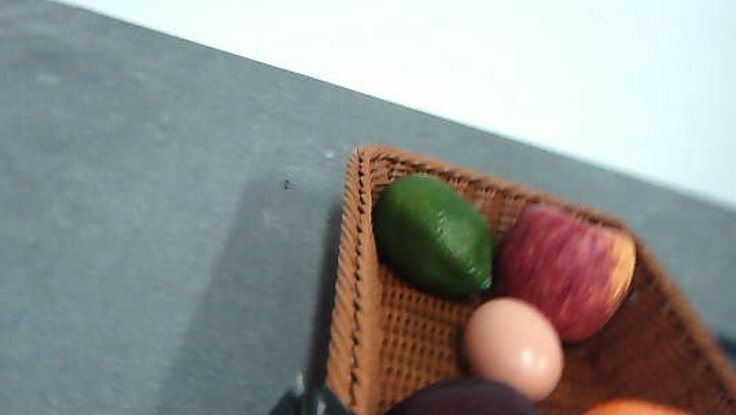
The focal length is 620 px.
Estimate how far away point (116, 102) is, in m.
0.510
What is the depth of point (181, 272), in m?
0.346
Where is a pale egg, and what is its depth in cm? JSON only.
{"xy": [514, 348], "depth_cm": 29.4}
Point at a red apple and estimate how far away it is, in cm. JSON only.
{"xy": [565, 268], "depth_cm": 33.4}
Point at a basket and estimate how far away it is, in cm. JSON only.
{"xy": [407, 329], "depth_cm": 34.1}
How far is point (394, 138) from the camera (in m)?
0.627
